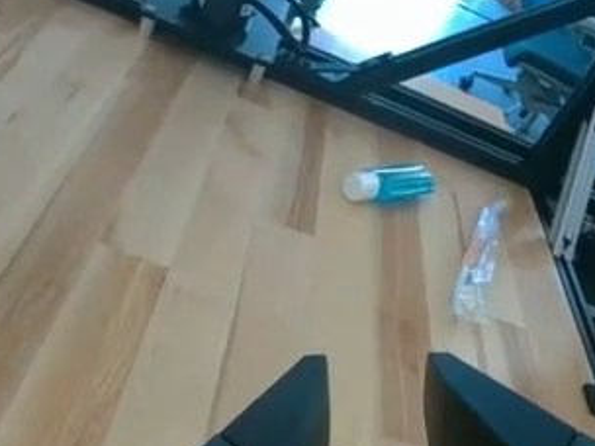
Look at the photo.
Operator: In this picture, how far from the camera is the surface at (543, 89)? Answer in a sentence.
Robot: The camera is separated from the surface at (543, 89) by 2379 mm.
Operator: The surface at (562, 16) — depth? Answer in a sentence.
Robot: The z-distance from the camera to the surface at (562, 16) is 559 mm.
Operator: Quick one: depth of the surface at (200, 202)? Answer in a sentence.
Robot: Relative to the camera, the surface at (200, 202) sits at a depth of 439 mm.
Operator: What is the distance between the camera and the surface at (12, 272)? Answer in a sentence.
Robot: The distance from the camera to the surface at (12, 272) comes out to 335 mm.
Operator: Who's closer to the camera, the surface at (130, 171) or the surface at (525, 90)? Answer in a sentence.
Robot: In the depth comparison of the surface at (130, 171) and the surface at (525, 90), the closer one is the surface at (130, 171).
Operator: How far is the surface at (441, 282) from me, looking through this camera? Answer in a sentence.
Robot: The surface at (441, 282) appears at a camera distance of 474 mm.
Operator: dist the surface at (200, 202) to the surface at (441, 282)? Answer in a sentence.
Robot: Between the surface at (200, 202) and the surface at (441, 282), the distance is 188 mm.
